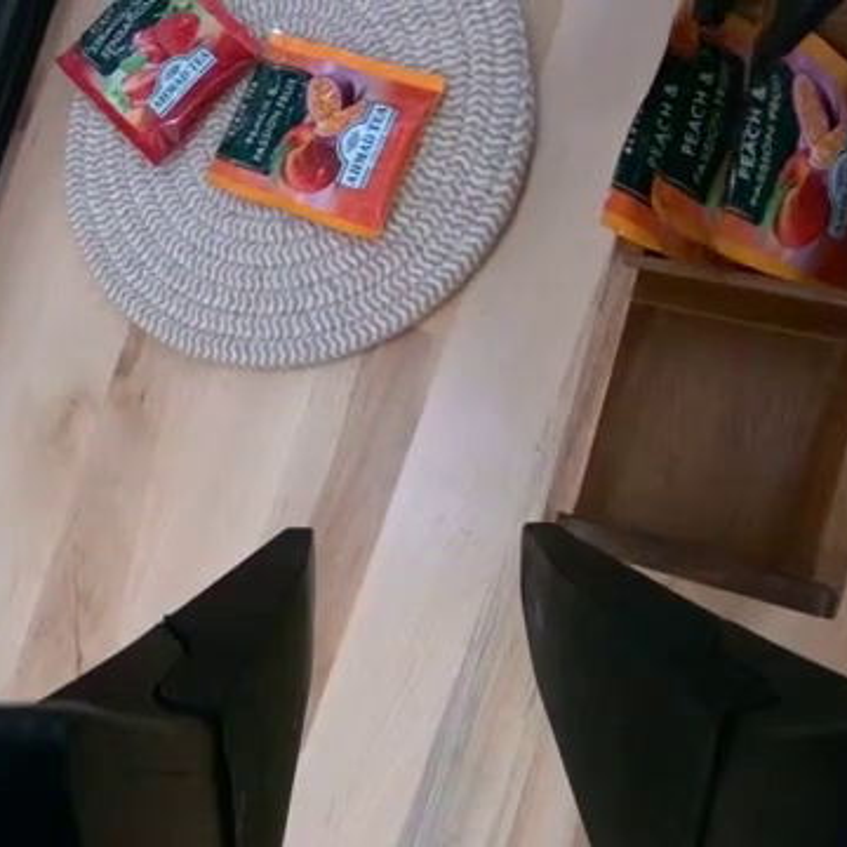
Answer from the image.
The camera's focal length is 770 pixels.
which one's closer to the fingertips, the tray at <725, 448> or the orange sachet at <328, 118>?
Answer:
The tray
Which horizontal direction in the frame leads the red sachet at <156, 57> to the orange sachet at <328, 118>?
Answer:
Right
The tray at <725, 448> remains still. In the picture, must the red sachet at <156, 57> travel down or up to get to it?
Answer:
Down
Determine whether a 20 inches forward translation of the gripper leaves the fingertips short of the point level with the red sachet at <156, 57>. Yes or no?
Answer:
No
